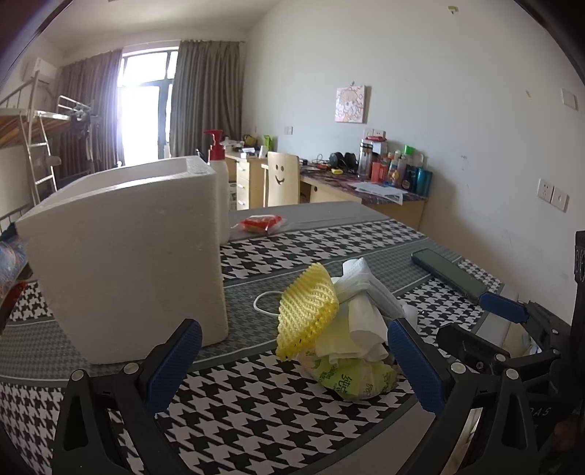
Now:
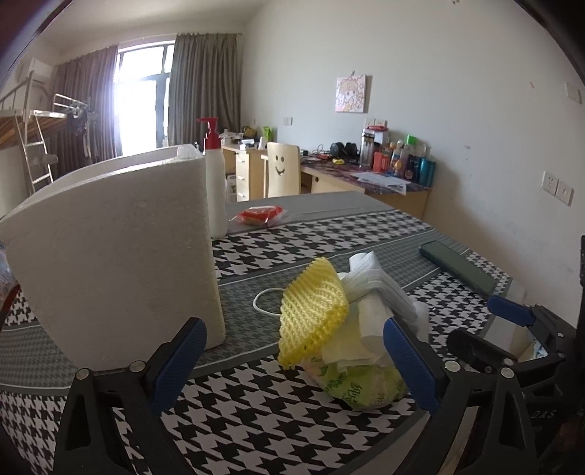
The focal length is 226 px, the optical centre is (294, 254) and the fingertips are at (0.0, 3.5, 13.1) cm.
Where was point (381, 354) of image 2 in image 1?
[369, 349]
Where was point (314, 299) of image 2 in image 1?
[309, 298]
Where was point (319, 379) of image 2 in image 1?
[313, 371]
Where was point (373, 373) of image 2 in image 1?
[361, 365]
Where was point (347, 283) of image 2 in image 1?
[339, 286]
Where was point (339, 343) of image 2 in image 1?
[331, 339]
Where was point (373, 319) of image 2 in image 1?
[362, 317]
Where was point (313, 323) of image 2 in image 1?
[307, 319]
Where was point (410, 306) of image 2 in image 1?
[397, 307]
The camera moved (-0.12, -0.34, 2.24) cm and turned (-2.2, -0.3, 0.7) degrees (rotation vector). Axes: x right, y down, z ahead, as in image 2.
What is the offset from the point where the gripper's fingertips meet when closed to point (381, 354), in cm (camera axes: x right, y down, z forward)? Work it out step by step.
In image 1: (369, 349)
Lens distortion: too large to triangulate
Estimated depth ≈ 14.2 cm
Right of the camera ≈ 6.3 cm
Down from the camera ≈ 7.2 cm
Offset = (right, down, depth) - fingertips = (6.3, 7.2, 14.2) - (0.0, 3.5, 13.1) = (6.3, 3.7, 1.1) cm
Between the fingers? no
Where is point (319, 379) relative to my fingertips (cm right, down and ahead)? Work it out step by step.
In image 1: (313, 371)
Lens distortion: too large to triangulate
Estimated depth ≈ 15.2 cm
Right of the camera ≈ 1.9 cm
Down from the camera ≈ 9.4 cm
Offset = (right, down, depth) - fingertips = (1.9, 9.4, 15.2) - (0.0, 3.5, 13.1) = (1.9, 5.9, 2.1) cm
Between the fingers? no
